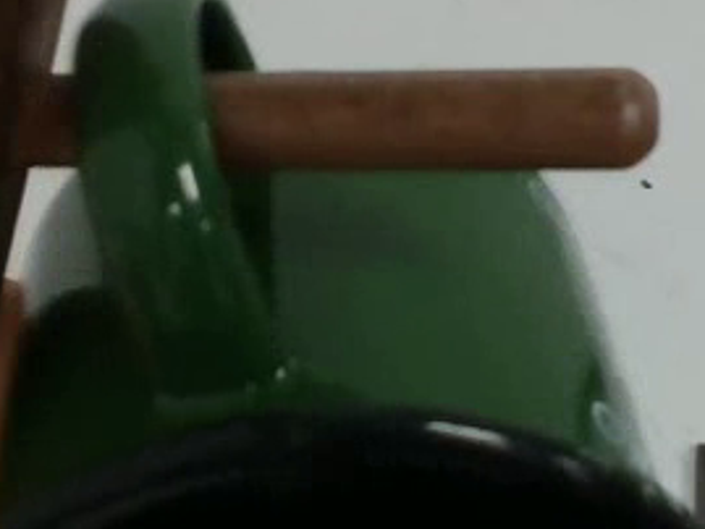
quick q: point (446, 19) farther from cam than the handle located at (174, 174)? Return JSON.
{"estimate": true}
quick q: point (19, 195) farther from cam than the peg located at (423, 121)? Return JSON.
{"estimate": true}
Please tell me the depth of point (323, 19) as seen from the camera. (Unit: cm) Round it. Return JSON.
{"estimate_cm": 40}
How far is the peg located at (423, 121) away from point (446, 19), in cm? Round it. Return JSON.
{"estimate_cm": 28}
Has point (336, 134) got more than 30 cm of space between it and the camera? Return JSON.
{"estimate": false}
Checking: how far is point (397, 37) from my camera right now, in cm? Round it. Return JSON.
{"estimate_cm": 41}
